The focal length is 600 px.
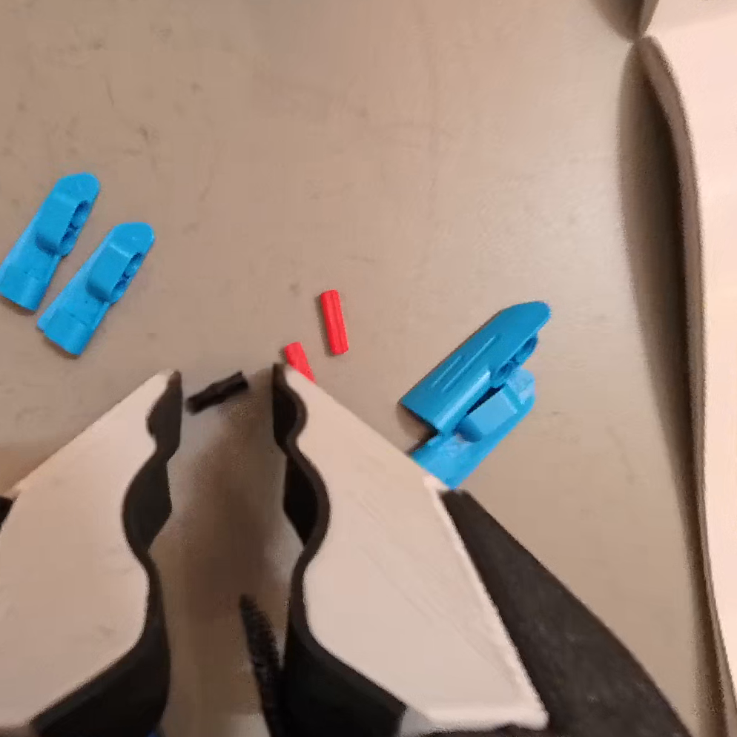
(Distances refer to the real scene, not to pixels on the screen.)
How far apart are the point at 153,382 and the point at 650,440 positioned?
12.4cm

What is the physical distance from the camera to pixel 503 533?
3.59 inches

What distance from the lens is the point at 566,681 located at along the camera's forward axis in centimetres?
7.0

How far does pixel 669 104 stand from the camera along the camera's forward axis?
0.523 ft

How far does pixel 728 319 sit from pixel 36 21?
0.597 ft

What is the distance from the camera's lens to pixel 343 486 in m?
0.096

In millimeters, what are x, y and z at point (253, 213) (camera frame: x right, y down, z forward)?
(-31, -39, 157)

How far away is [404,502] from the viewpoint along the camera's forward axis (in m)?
0.094

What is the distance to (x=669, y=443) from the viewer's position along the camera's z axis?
16.8 centimetres

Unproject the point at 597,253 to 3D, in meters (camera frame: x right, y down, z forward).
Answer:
(0.052, -0.026, 0.166)

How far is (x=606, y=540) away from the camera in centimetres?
16.6

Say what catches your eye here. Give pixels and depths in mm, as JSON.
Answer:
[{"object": "small black pin", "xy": [214, 391], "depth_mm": 151}]

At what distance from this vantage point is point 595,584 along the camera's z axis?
0.166m
